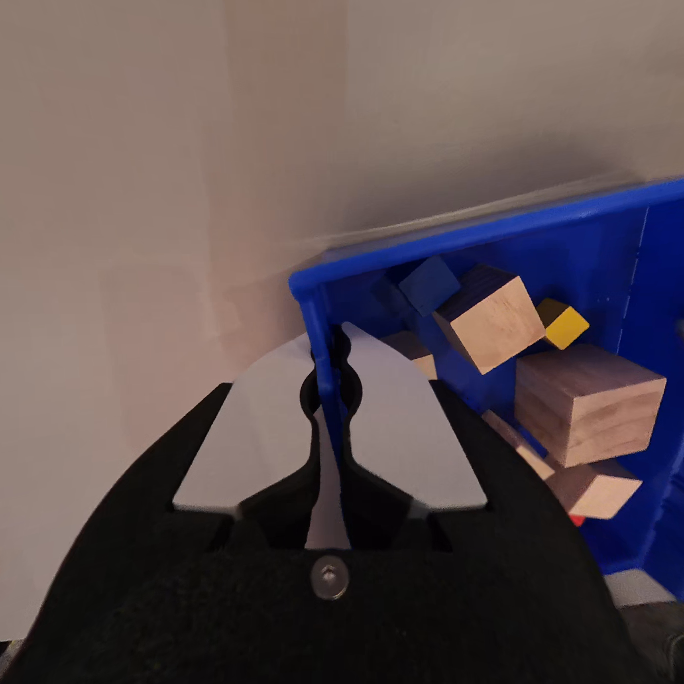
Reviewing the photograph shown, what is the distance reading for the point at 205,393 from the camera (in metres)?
0.207

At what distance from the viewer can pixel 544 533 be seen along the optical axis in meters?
0.058

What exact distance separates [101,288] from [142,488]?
15.6 centimetres

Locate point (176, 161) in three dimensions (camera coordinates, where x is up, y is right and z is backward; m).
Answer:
(0.086, -0.080, -0.157)

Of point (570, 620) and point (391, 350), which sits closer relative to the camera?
point (570, 620)

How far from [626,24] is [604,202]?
0.137 m

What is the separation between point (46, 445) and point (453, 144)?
30.9 cm

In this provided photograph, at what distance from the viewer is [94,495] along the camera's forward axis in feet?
0.753

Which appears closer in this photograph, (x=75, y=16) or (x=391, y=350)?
(x=391, y=350)

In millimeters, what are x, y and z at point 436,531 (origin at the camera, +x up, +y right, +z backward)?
(-35, 18, -59)

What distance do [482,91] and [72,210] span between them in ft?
0.685

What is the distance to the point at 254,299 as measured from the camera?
0.187 m

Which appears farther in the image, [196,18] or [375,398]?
[196,18]

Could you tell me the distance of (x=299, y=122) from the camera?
157 mm

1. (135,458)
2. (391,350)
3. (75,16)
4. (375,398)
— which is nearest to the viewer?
(375,398)

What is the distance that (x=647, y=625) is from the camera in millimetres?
543

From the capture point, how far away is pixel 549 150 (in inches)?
6.86

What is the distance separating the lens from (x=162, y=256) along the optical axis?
17.2 centimetres

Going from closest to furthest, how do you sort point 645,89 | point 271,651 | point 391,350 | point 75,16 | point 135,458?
point 271,651, point 391,350, point 75,16, point 645,89, point 135,458

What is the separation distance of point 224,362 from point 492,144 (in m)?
0.191

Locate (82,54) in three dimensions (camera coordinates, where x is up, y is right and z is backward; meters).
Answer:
(0.121, -0.110, -0.139)

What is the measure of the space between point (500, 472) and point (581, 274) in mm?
183

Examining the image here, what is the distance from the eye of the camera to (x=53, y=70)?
139mm
